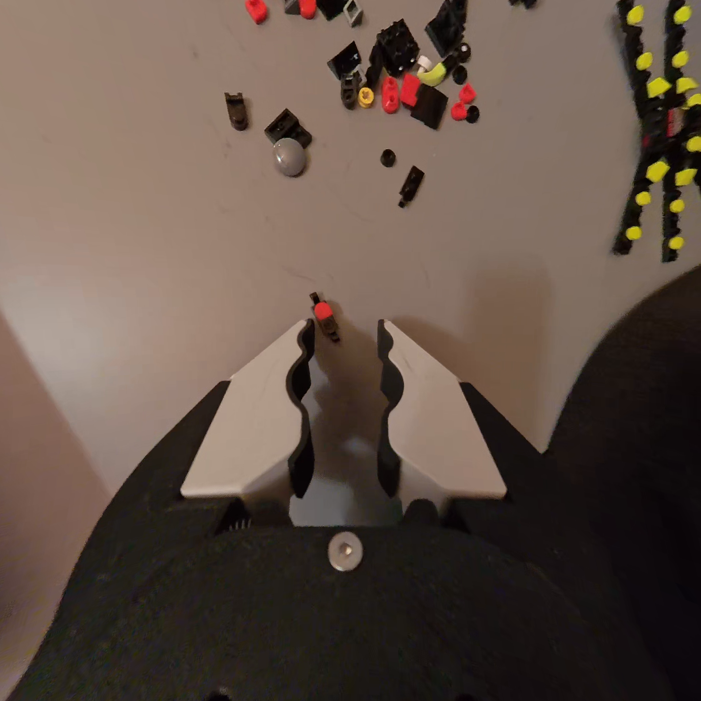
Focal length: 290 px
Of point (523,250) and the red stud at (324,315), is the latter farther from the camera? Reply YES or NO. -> NO.
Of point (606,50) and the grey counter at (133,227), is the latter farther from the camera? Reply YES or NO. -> NO.
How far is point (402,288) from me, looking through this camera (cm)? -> 17 cm.
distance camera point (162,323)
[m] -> 0.14 m.
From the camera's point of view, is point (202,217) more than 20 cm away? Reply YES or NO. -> NO.
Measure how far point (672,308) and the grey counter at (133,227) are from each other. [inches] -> 12 in.
